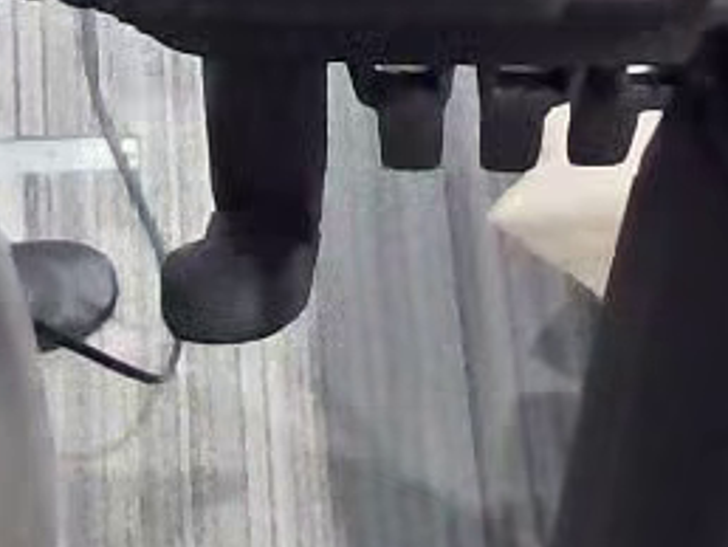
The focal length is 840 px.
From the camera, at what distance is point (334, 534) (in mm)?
646

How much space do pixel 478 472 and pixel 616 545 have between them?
0.627 meters

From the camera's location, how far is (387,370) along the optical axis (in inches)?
25.73

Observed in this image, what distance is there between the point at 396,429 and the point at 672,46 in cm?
60.7

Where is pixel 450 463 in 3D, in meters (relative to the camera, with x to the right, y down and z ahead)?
(0.068, 0.148, 0.662)

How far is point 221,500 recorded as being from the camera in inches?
24.88

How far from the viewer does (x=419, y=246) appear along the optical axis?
666mm

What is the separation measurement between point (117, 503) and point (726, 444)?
0.618m

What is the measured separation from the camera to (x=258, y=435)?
638 millimetres

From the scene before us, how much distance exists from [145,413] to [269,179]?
0.529m

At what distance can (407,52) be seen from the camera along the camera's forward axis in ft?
0.255

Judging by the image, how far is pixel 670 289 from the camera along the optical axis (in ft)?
0.185

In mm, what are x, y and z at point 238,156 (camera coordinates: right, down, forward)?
(-18, -17, 123)

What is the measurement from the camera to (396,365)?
65.6 centimetres

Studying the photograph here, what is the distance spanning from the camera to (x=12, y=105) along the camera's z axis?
0.598 meters

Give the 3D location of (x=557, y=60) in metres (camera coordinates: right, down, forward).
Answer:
(0.017, -0.019, 0.072)

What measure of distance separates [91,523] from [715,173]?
62.3 cm

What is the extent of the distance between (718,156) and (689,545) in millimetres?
25
